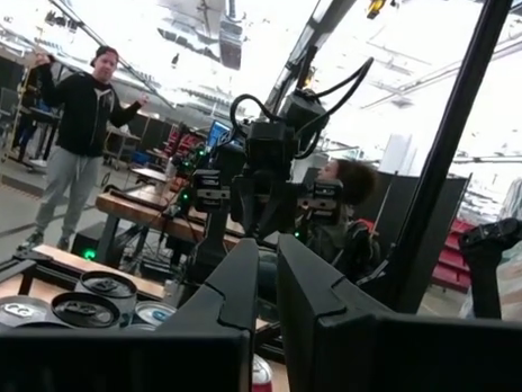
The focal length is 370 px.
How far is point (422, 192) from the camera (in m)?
0.70
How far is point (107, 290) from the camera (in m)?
0.34
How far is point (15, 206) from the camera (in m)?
4.08
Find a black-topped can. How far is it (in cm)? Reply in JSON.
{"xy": [86, 311], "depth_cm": 28.5}
